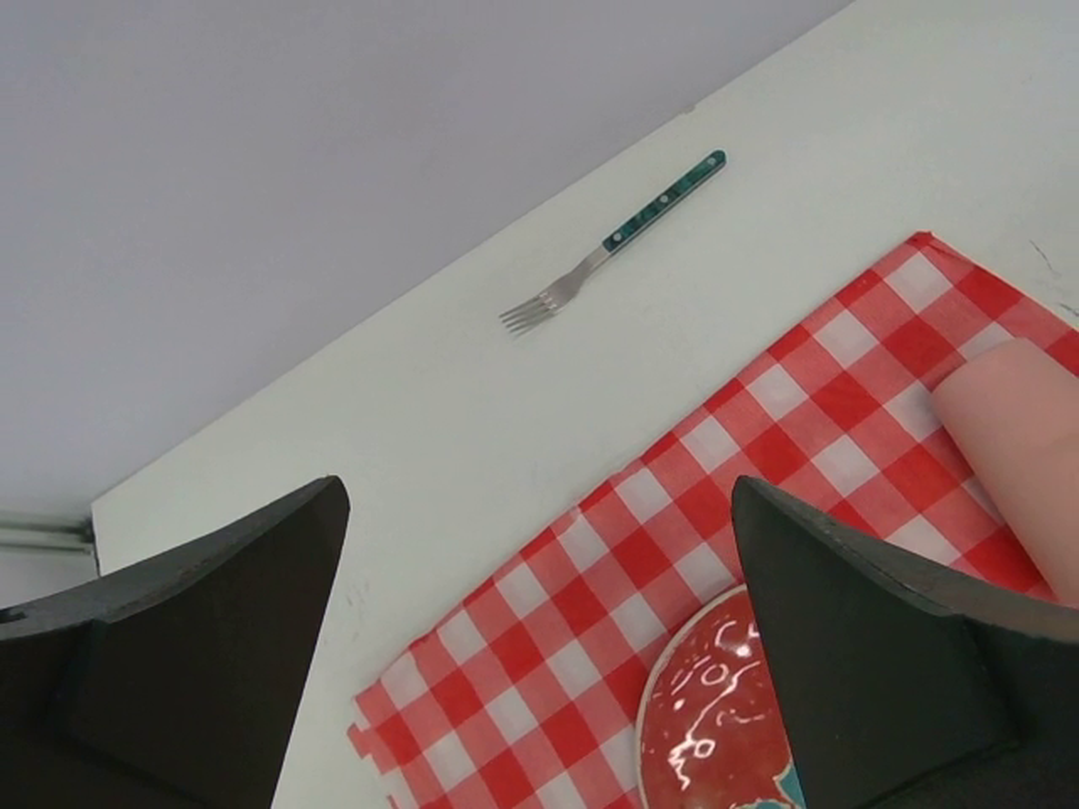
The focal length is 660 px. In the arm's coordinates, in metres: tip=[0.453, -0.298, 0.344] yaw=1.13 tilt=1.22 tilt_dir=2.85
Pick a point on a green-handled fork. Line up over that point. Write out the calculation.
Green-handled fork: pixel (607, 245)
Going straight down, the gripper lands at: (725, 577)
Error right in the image ≈ -0.068 m
Error up in the image ≈ 0.259 m
Image right, in the arm's axes = (cos(yaw), sin(yaw)) = (cos(1.13), sin(1.13)) = (0.427, 0.904)
Image up, in the arm's axes = (-sin(yaw), cos(yaw)) = (-0.904, 0.427)
Move = error right × image right + error up × image up = -0.068 × (0.427, 0.904) + 0.259 × (-0.904, 0.427) = (-0.263, 0.049) m
New position = tip + move = (0.453, -0.298) + (-0.263, 0.049) = (0.190, -0.249) m
Distance to move = √((-0.263)² + 0.049²) = 0.268 m
Already lined up (within 0.02 m)? 0.268 ≥ 0.02, so no
